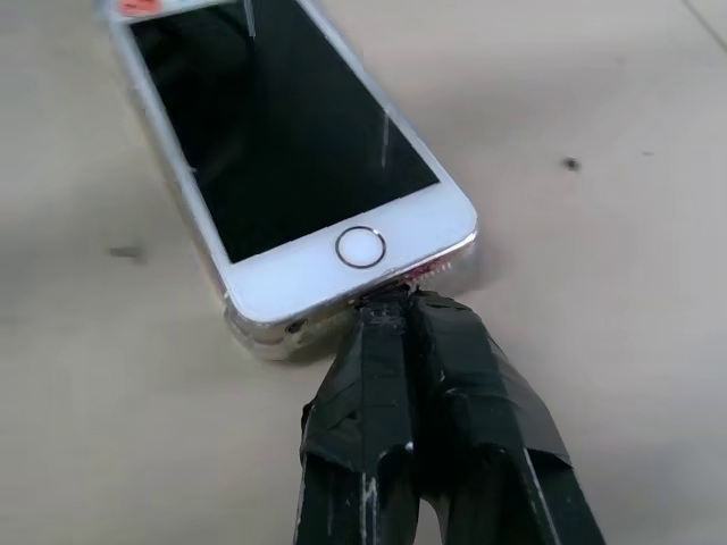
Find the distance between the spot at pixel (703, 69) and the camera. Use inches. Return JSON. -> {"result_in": 6.0}
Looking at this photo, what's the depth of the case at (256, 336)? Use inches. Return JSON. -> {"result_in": 3.6}
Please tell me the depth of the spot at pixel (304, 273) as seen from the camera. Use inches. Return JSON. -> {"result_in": 3.6}
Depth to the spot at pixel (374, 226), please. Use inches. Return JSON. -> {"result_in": 3.8}
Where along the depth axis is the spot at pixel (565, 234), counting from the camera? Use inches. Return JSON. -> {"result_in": 4.5}
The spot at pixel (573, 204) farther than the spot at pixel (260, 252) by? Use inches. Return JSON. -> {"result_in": 1.1}
